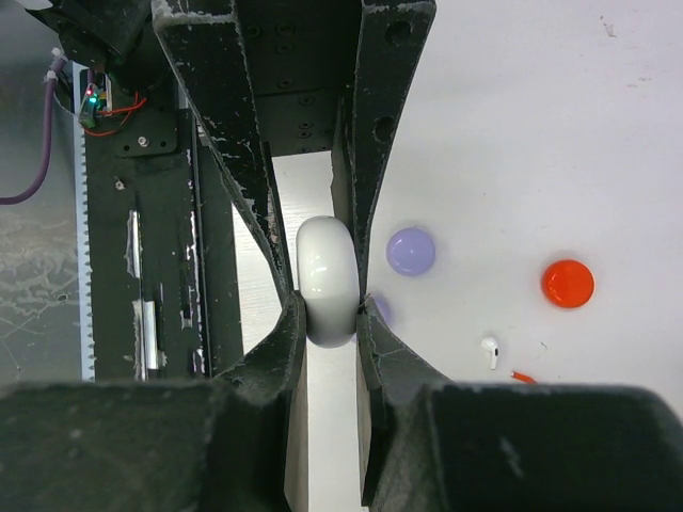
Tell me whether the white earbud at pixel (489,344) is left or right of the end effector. right
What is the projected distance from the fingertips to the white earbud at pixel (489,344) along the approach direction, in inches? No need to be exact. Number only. 5
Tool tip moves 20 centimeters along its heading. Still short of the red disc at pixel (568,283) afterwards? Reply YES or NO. NO.
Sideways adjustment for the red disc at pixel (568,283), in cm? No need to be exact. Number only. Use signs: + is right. 23
